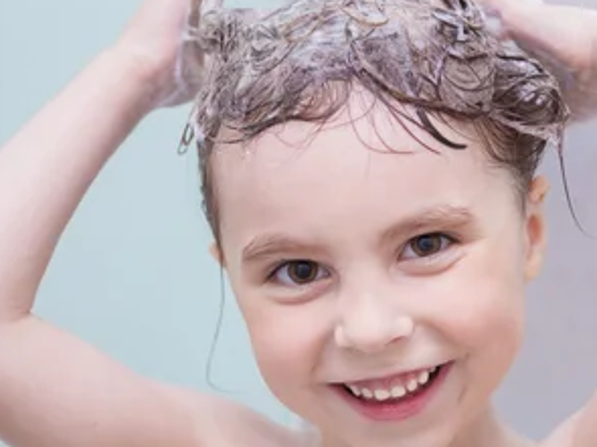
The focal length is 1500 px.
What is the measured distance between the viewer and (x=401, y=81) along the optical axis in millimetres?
726

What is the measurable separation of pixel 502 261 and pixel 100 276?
0.53 meters

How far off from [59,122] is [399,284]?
0.88ft

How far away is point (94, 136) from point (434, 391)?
0.27 meters

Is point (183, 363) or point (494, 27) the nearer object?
point (494, 27)

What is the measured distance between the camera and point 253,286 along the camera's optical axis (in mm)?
749

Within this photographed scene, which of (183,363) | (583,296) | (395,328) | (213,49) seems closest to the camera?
(395,328)

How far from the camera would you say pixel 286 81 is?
74 cm

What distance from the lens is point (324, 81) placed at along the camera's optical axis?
731 millimetres

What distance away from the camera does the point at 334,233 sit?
0.71 m

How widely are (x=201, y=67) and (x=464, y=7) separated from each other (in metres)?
0.21

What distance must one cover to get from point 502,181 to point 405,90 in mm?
72

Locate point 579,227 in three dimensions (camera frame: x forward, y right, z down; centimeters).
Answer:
(100, 19, 0)

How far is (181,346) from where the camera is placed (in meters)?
1.21

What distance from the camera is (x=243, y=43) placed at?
0.78 m

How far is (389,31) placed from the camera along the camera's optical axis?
742 millimetres

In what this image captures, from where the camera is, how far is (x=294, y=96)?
2.40 feet

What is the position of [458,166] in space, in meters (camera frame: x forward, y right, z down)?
(0.73, 0.08, -0.03)

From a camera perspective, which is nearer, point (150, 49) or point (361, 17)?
point (361, 17)

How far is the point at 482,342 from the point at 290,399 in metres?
0.10

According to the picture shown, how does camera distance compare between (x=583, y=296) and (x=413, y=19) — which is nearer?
(x=413, y=19)

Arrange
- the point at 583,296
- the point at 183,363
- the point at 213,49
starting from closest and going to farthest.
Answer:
the point at 213,49
the point at 583,296
the point at 183,363

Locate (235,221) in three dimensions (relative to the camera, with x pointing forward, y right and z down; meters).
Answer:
(0.75, -0.03, 0.00)
